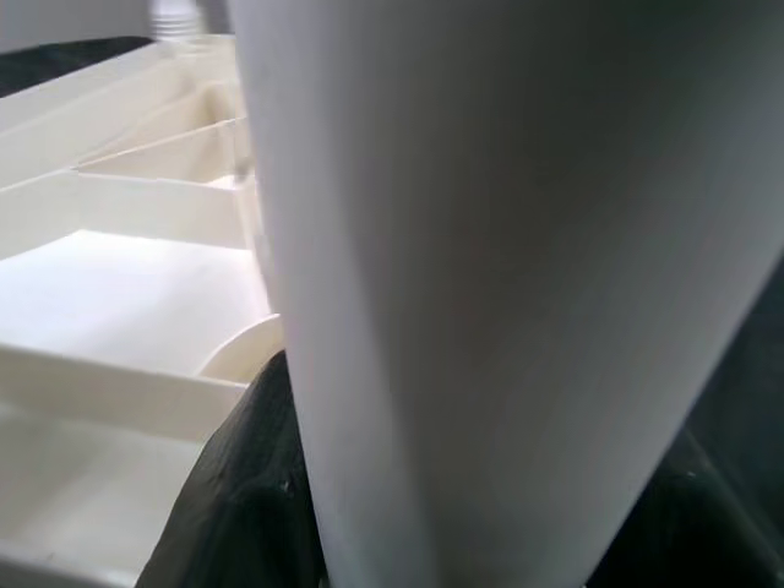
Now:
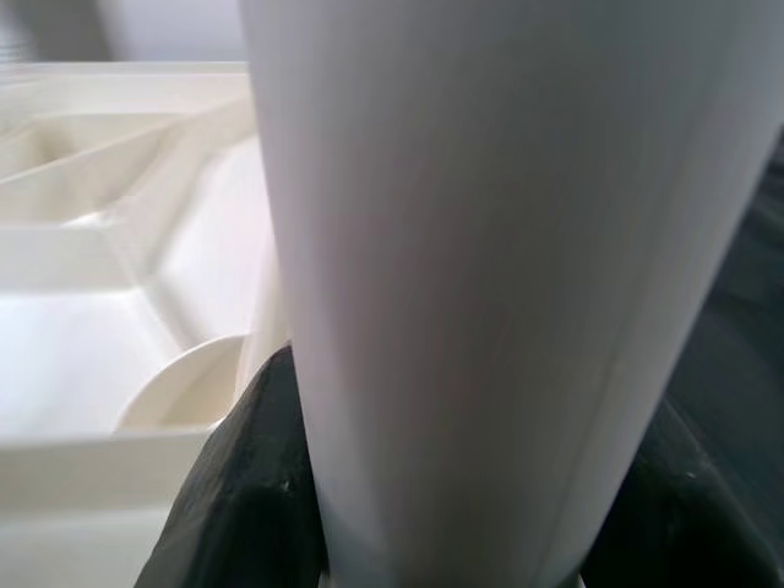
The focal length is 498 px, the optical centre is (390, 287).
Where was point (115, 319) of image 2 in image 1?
[228, 273]
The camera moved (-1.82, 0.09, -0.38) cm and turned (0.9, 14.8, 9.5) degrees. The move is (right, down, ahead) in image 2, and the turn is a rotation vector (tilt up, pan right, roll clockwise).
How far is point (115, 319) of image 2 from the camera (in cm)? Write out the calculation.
In image 1: (228, 273)
Lens distortion: small
Corrected for the turn = (228, 273) rotated by (-0.9, -14.8, -9.5) degrees = (70, 322)
Parallax in x = 70 − 115 = -45 px
Pixels from centre = 70 − 390 = -320 px
Depth = (focal length × move right − pixels from centre × move ahead) / parallax = (498 × (-1.82) − (-320) × (-0.38)) / (-45) = (-906.36 − 121.6) / (-45) = -1027.96 / (-45) = 22.8 cm
